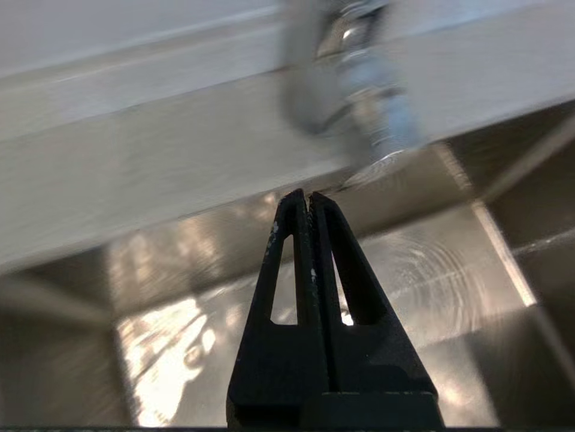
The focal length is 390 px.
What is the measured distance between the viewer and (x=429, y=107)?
30.2 centimetres

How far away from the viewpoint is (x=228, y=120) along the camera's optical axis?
283 mm

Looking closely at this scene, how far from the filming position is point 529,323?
471mm

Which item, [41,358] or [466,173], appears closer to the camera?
[41,358]

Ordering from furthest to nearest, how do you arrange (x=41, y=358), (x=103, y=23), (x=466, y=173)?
1. (x=466, y=173)
2. (x=41, y=358)
3. (x=103, y=23)

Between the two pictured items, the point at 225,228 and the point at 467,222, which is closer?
the point at 225,228

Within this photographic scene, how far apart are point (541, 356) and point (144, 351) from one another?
45.6cm

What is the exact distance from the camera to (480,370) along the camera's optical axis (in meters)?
0.45

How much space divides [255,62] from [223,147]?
2.75 inches

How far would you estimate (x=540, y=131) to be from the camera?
1.189 feet

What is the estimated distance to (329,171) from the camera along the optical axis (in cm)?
27.5

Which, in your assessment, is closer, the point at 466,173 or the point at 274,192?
the point at 274,192

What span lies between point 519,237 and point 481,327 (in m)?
0.12

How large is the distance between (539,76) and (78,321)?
457mm

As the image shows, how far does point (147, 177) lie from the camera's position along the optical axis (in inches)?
10.36

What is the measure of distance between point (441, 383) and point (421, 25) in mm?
369

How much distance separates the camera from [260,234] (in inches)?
13.70

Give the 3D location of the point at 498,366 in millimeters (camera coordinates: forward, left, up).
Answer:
(452, -242, -173)

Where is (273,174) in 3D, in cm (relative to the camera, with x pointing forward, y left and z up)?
(27.3, 1.0, 2.8)

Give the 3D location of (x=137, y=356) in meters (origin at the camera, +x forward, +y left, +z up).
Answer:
(0.427, 0.167, -0.156)

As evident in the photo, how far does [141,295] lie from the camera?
38.6 cm

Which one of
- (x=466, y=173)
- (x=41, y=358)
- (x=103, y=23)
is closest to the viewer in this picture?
(x=103, y=23)

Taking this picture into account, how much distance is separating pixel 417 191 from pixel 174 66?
0.27m
